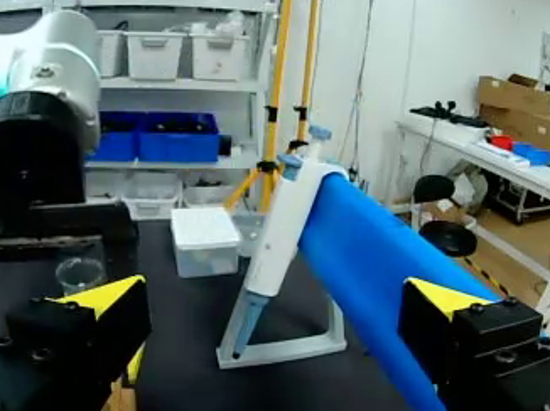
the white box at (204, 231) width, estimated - 104 mm.
